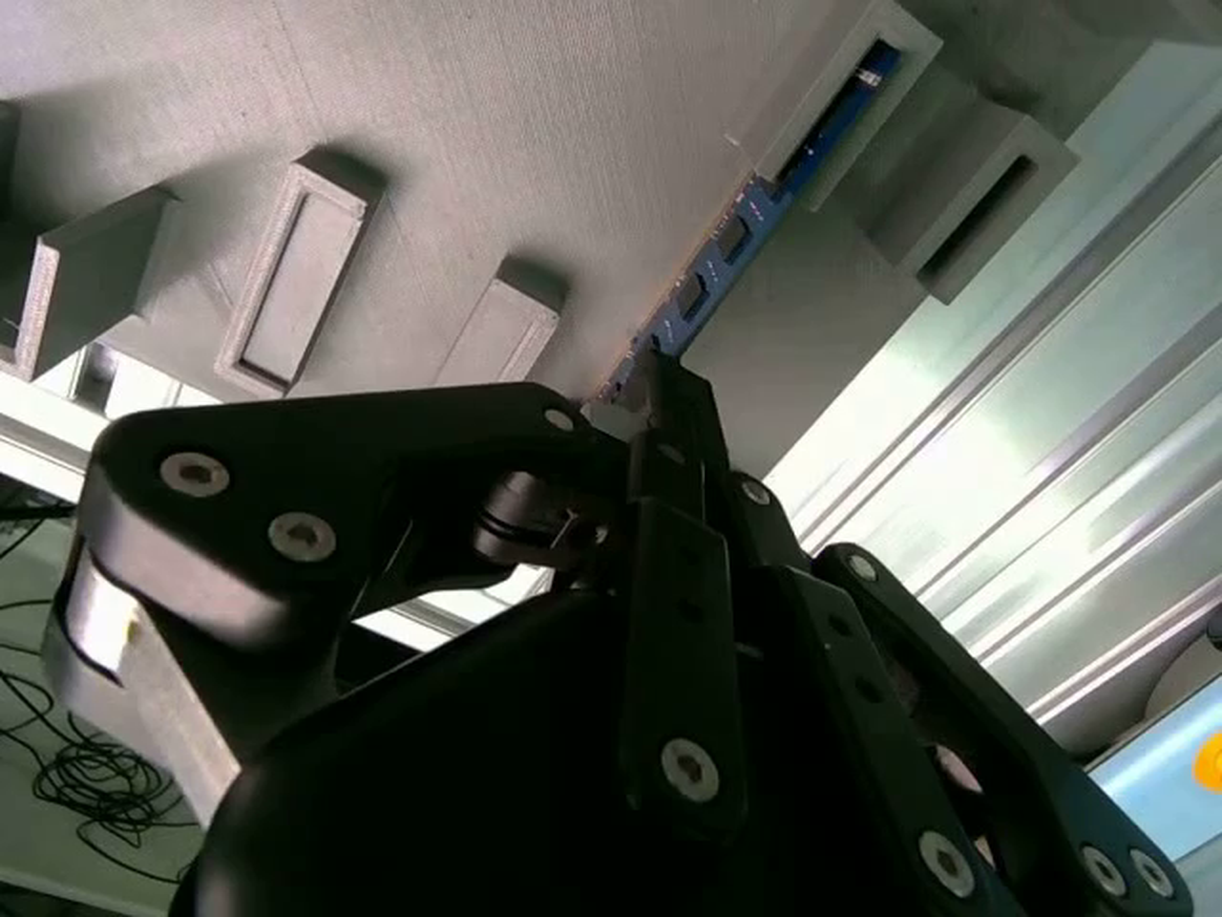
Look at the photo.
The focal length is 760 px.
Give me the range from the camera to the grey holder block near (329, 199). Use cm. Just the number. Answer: 15.8
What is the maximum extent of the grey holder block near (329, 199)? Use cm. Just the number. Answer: 5.9
